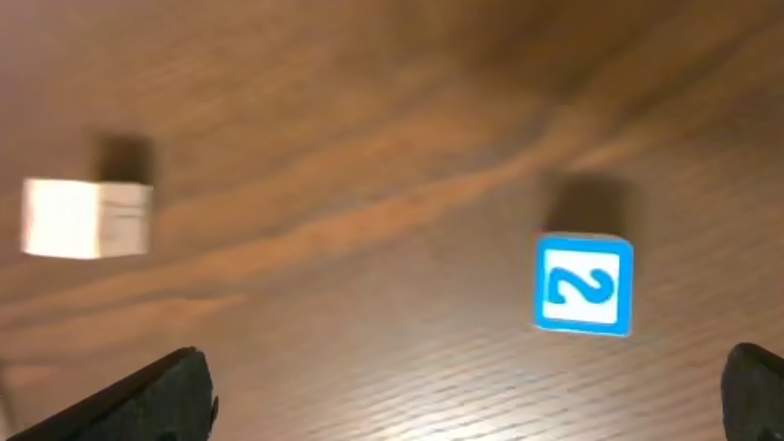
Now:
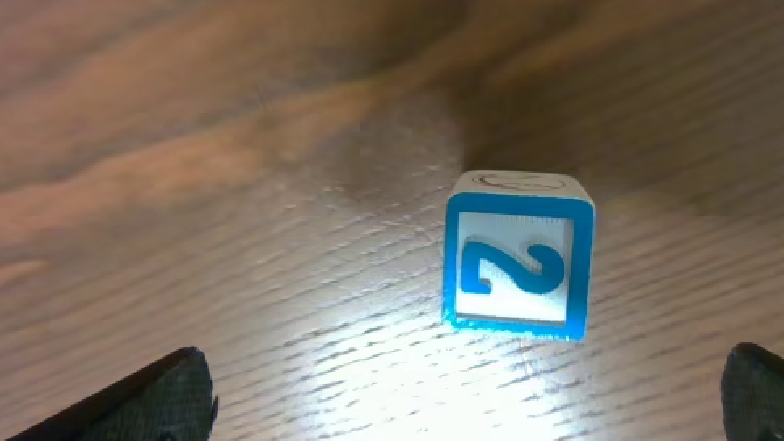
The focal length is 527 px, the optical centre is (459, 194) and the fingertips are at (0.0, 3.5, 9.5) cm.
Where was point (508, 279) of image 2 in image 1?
[577, 294]
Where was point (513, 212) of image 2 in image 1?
[581, 249]
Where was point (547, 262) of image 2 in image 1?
[603, 282]
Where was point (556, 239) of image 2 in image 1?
[609, 267]
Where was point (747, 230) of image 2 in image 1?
[745, 274]
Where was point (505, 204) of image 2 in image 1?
[576, 244]
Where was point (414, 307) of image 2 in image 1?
[508, 321]
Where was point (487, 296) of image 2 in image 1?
[563, 305]
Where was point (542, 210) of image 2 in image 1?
[600, 248]
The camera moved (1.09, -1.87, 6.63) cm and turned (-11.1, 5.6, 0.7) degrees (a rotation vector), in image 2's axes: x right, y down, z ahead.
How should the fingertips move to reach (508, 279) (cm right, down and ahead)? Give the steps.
Same point in image 1: (577, 294)
Lens distortion: small
Without the rotation = (577, 294) rotated by (11.1, -5.6, -0.7) degrees = (523, 189)
Shift in y = 189 - 279 = -90 px
Pixels from centre = 189 - 194 = -5 px
Depth = (focal length * move down - pixels from centre * move ahead) / shift = (527 * (-1.87) - (-5) * 6.63) / (-90) = (-985.49 - (-33.15)) / (-90) = -952.34 / (-90) = 10.6 cm
Right of the camera = (x - centre x) * depth / focal length = (508 - 459) * 10.6 / 527 = 1.0 cm
Down from the camera = (y - centre y) * depth / focal length = (279 - 194) * 10.6 / 527 = 1.7 cm
From the fingertips = (right, down, depth) - fingertips = (1.0, 1.7, 10.6) - (0.0, 3.5, 9.5) = (1.0, -1.8, 1.1) cm
Would the fingertips close on that exact spot? no
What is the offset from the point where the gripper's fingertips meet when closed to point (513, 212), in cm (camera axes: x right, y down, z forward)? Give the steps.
Same point in image 1: (581, 249)
Lens distortion: small
Without the rotation = (581, 249) rotated by (11.1, -5.6, -0.7) degrees = (528, 145)
Shift in y = 145 - 212 = -67 px
Pixels from centre = 145 - 194 = -49 px
Depth = (focal length * move down - pixels from centre * move ahead) / shift = (527 * (-1.87) - (-49) * 6.63) / (-67) = (-985.49 - (-324.87)) / (-67) = -660.62 / (-67) = 9.9 cm
Right of the camera = (x - centre x) * depth / focal length = (513 - 459) * 9.9 / 527 = 1.0 cm
Down from the camera = (y - centre y) * depth / focal length = (212 - 194) * 9.9 / 527 = 0.3 cm
From the fingertips = (right, down, depth) - fingertips = (1.0, 0.3, 9.9) - (0.0, 3.5, 9.5) = (1.0, -3.2, 0.4) cm
Would the fingertips close on that exact spot? no
